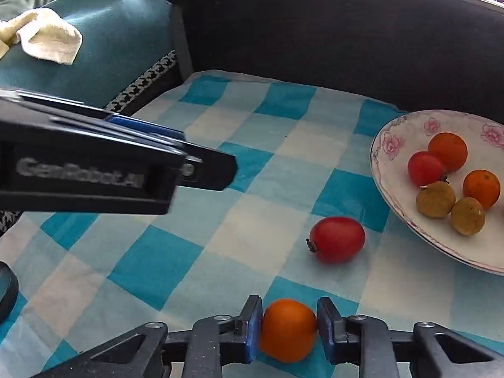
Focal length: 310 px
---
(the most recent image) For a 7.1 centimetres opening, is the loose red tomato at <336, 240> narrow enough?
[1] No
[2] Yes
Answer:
[2]
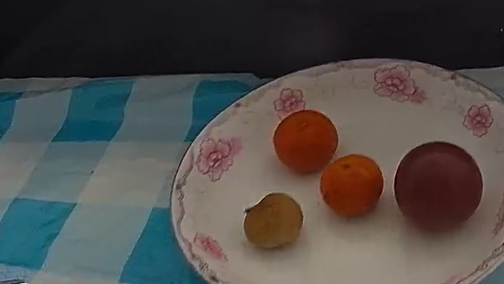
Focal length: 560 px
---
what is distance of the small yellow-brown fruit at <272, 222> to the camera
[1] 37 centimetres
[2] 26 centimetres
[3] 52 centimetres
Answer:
[2]
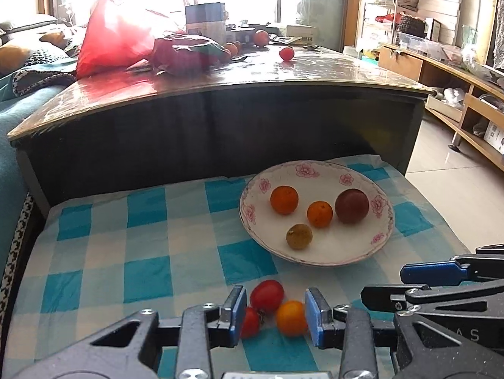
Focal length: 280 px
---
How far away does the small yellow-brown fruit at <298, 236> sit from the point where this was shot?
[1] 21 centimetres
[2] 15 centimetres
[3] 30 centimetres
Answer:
[3]
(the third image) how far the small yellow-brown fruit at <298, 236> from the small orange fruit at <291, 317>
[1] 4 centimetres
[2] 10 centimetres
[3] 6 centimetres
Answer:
[2]
